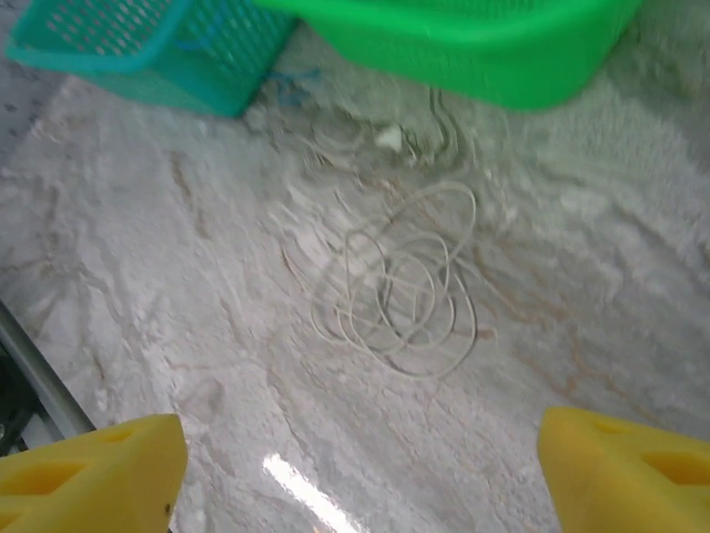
Which direction, right or left, would a camera pan that heads away from the green basket at (518, 39)?
left
Assuming x increases rightward, does the green basket at (518, 39) have a smaller x-coordinate than the image's centre pixel?
no
